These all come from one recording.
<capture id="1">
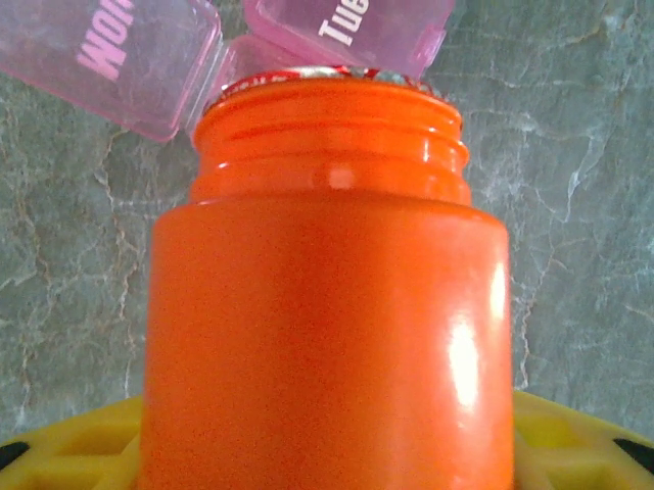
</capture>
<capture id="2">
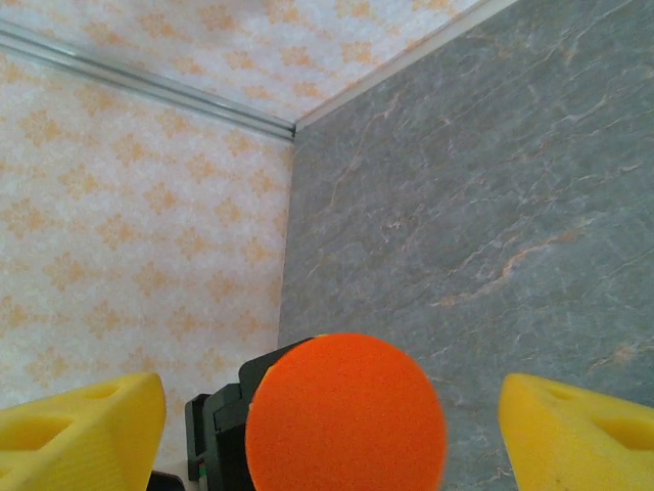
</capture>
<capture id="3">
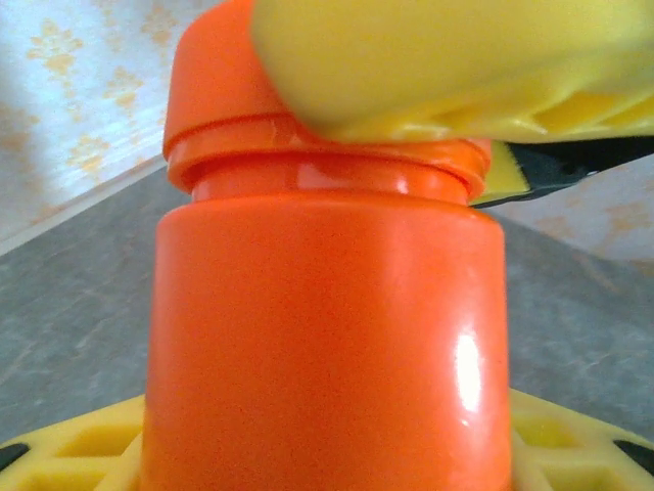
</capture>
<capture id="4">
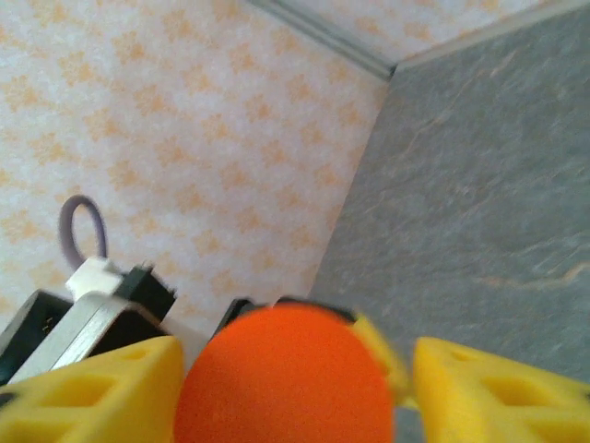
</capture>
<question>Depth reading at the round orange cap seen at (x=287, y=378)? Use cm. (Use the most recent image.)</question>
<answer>That's 8 cm.</answer>
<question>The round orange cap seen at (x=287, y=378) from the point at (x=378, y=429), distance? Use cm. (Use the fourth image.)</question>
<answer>I'd say 2 cm.</answer>
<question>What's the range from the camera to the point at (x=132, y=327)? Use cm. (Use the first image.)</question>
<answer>Around 11 cm.</answer>
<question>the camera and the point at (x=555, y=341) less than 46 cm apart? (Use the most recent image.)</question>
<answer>yes</answer>
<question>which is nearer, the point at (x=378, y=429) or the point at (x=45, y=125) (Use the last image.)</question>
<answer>The point at (x=378, y=429) is closer to the camera.</answer>
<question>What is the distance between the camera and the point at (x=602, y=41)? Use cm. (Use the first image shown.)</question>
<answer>It's about 11 cm away.</answer>
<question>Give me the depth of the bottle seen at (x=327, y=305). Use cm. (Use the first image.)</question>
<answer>Looks like 5 cm.</answer>
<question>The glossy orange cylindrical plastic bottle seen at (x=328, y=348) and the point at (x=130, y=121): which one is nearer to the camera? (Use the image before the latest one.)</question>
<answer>The glossy orange cylindrical plastic bottle seen at (x=328, y=348) is closest.</answer>
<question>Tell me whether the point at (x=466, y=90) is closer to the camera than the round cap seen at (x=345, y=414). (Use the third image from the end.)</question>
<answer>no</answer>
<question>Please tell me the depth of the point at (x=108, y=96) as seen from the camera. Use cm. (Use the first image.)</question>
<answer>It's 10 cm away.</answer>
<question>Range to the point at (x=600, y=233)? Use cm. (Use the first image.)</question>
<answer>That's 12 cm.</answer>
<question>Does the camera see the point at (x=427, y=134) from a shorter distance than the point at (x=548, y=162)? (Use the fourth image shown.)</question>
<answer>no</answer>
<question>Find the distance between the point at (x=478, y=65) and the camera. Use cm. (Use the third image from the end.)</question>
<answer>Depth: 44 cm.</answer>
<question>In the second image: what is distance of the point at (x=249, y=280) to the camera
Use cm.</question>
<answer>Looks like 78 cm.</answer>
